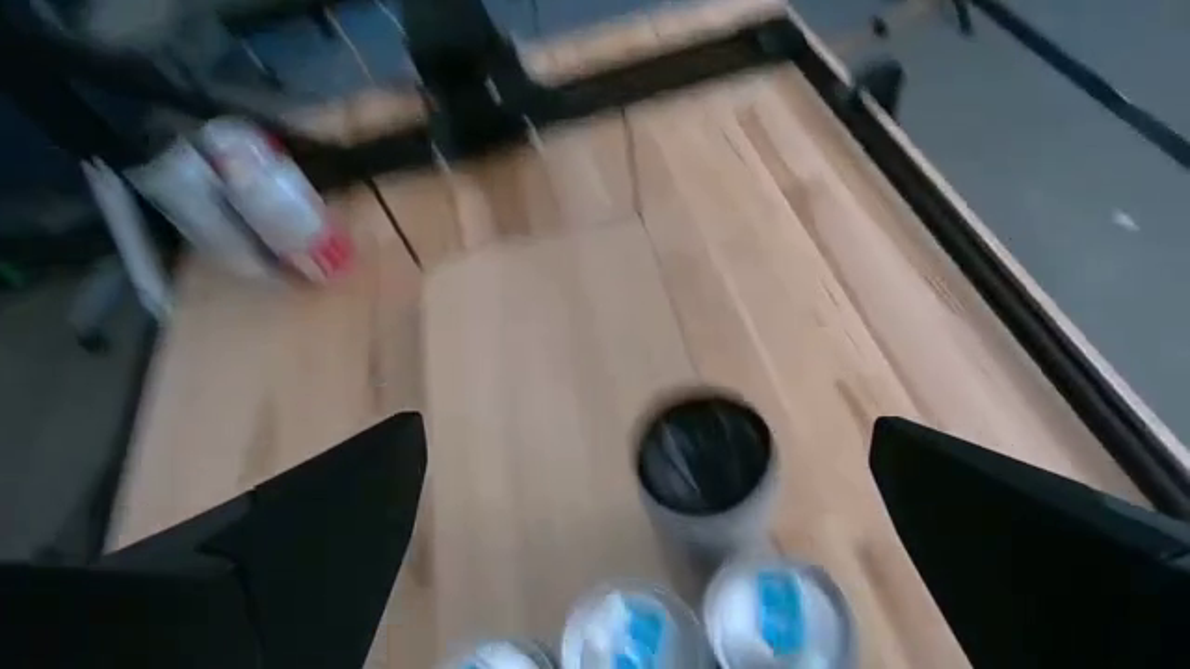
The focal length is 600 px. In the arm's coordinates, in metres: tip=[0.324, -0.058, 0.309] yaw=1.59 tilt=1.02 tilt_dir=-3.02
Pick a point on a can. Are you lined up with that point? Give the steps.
Can: pixel (778, 623)
Where the gripper would land, going straight down: (699, 615)
Offset right in the image ~ 0.028 m
Offset up in the image ~ -0.004 m
Image right, in the arm's axes = (cos(yaw), sin(yaw)) = (cos(1.59), sin(1.59)) = (-0.019, 1.000)
Image up, in the arm's axes = (-sin(yaw), cos(yaw)) = (-1.000, -0.019)
Move = offset right * image right + offset up * image up = 0.028 * (-0.019, 1.000) + (-0.004) * (-1.000, -0.019) = (0.003, 0.028) m
Goal = tip + move = (0.324, -0.058) + (0.003, 0.028) = (0.327, -0.030) m
Length of the move = sqrt(0.003**2 + 0.028**2) = 0.028 m
Lined up (within 0.02 m)? 0.028 >= 0.02, so no
